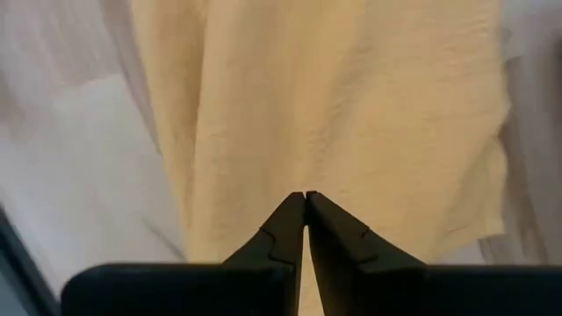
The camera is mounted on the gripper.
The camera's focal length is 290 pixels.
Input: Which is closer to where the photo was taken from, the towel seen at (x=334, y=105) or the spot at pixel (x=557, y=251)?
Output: The towel seen at (x=334, y=105) is in front.
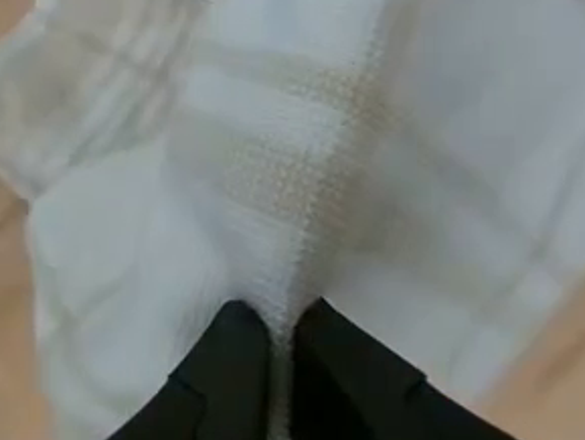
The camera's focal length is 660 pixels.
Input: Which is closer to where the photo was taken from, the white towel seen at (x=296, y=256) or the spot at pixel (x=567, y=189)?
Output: The white towel seen at (x=296, y=256) is in front.
